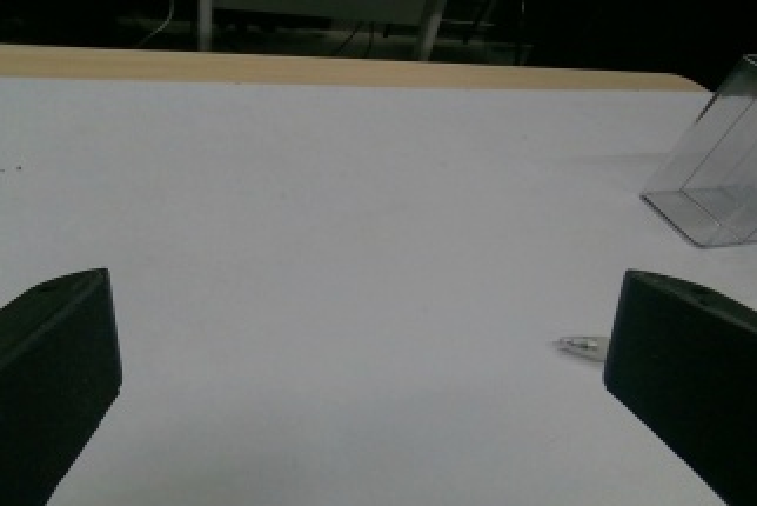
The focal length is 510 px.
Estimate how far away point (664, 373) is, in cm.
8.3
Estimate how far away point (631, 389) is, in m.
0.090
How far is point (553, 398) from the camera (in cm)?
22.6
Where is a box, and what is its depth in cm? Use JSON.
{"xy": [748, 151], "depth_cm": 29.9}
